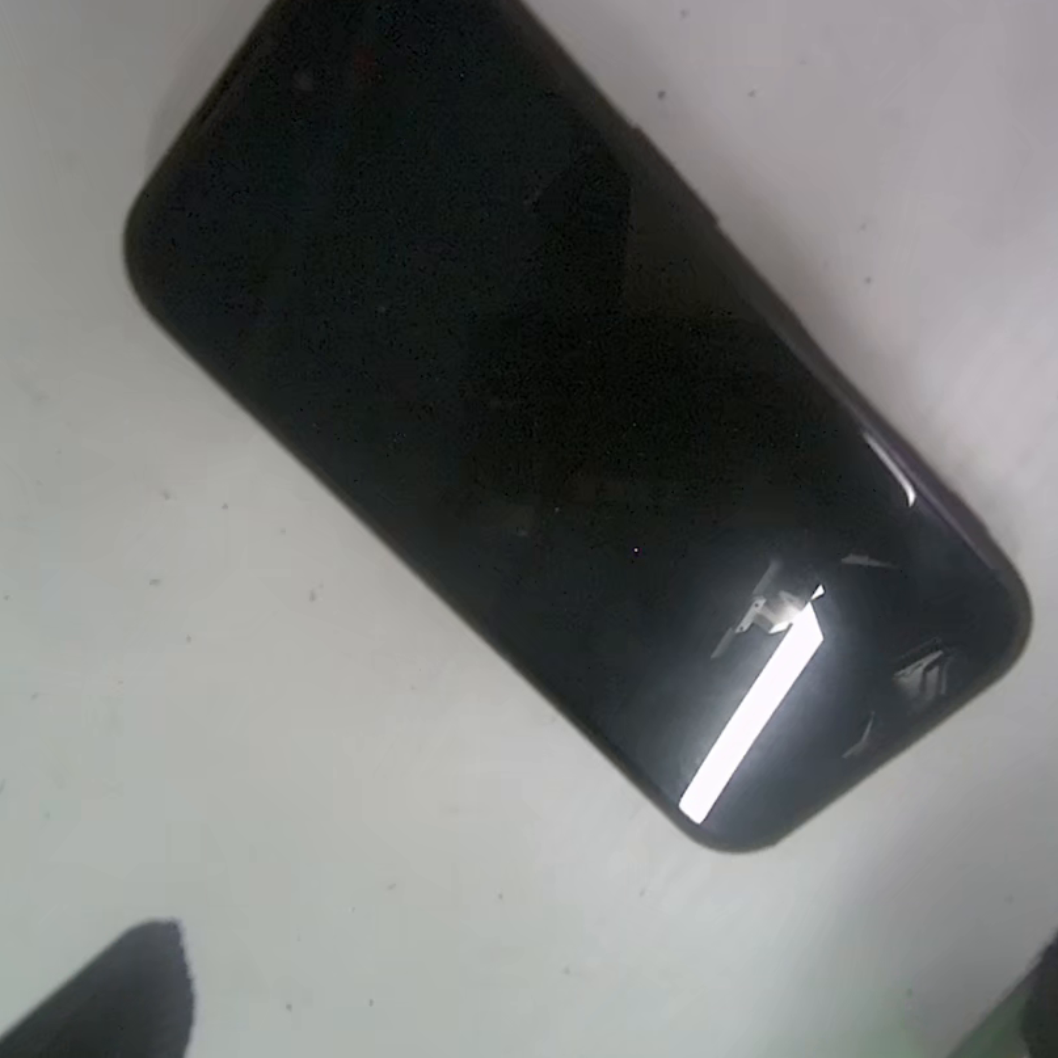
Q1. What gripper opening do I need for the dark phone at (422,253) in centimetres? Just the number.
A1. 7.4

